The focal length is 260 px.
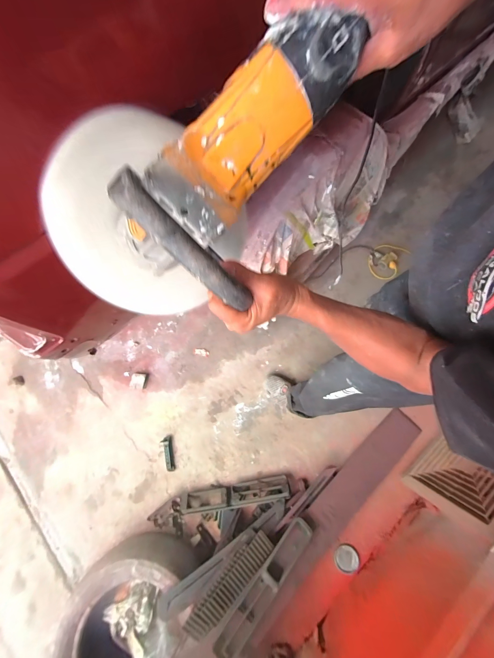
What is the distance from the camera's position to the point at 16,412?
1178 millimetres

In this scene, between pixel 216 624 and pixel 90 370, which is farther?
pixel 90 370

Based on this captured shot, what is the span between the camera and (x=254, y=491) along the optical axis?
1.04m

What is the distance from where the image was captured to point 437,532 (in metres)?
0.87

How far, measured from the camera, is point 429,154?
1.48m

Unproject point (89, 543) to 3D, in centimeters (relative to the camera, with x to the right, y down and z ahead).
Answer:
(-62.0, 84.6, 101.0)

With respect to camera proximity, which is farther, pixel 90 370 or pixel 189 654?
pixel 90 370

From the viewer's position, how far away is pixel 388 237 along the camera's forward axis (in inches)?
54.01

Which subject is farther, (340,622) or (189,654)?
(340,622)

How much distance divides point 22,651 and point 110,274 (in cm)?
146.1

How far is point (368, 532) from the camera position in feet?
3.33

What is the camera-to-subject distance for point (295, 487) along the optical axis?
1059 mm

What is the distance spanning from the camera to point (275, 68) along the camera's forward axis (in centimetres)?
21.2

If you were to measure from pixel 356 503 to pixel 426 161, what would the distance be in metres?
1.81

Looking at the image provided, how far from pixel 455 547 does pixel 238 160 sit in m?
1.17

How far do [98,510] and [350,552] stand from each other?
101.1 cm

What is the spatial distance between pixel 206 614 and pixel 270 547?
0.868 feet

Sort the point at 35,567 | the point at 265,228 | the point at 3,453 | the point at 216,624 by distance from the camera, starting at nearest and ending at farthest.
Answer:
the point at 265,228
the point at 216,624
the point at 35,567
the point at 3,453

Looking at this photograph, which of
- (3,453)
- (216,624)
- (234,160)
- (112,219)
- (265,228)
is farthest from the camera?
(3,453)

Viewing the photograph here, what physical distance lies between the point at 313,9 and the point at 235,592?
1.28 metres

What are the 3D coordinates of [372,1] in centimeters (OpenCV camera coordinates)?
(9.5, -24.9, 19.5)

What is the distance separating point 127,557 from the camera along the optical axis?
0.89 m

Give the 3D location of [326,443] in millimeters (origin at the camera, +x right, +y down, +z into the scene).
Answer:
(351, 506, 1134)
